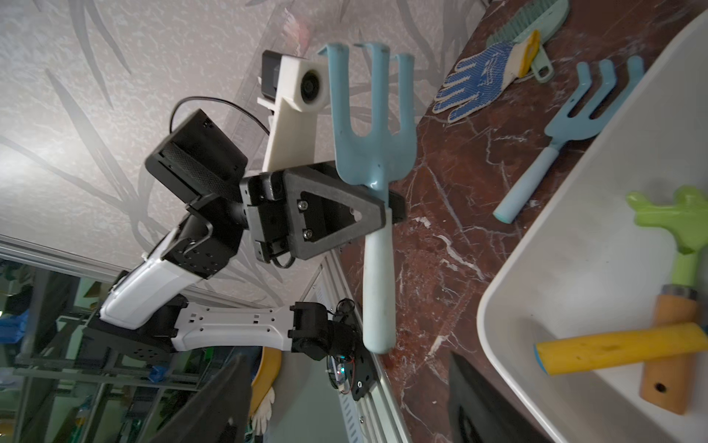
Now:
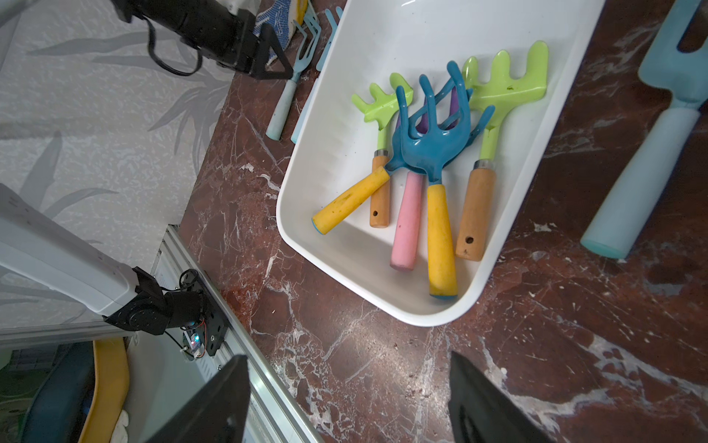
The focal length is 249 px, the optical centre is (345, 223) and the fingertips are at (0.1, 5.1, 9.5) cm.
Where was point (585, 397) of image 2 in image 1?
out of view
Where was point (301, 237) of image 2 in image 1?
[505, 354]
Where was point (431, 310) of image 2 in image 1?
out of view
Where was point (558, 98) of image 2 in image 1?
out of view
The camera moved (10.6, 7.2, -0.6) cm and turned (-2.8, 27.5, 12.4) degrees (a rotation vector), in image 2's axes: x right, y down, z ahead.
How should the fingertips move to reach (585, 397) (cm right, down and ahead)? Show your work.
Same point in image 1: out of view, so can't triangulate
Estimated depth ≈ 18.5 cm
Right of the camera ≈ 17.9 cm
Down from the camera ≈ 12.1 cm
From the fingertips = (right, down, depth) - fingertips = (17.9, 12.1, 18.5) - (0.1, 5.1, 9.5) = (17.8, 7.0, 9.0) cm
Would closing now pinch that exact spot? no
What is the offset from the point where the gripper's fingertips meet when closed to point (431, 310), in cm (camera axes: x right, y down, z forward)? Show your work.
Same point in image 1: out of view, so can't triangulate
Estimated depth ≈ 20.4 cm
Right of the camera ≈ 7.0 cm
Down from the camera ≈ 6.6 cm
From the fingertips = (right, down, depth) - fingertips = (7.0, 6.6, 20.4) - (0.1, 5.1, 9.5) = (6.9, 1.5, 10.9) cm
Would closing now pinch that exact spot? no
